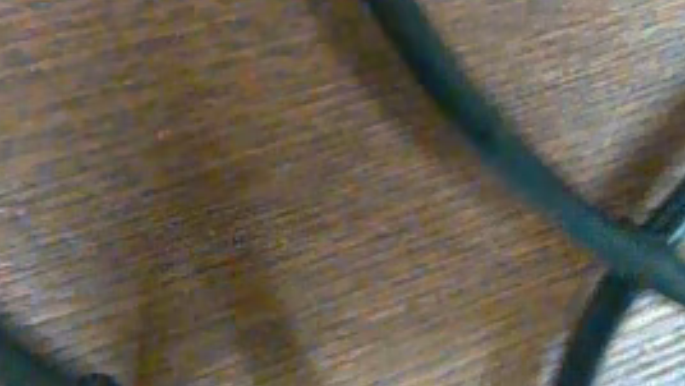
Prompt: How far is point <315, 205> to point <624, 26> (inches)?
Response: 2 in

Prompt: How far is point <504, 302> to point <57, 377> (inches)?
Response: 2 in

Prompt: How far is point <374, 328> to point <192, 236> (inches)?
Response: 1 in

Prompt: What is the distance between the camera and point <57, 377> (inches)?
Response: 4 in

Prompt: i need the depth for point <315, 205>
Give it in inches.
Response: 4 in

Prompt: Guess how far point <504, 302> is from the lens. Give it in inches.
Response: 5 in

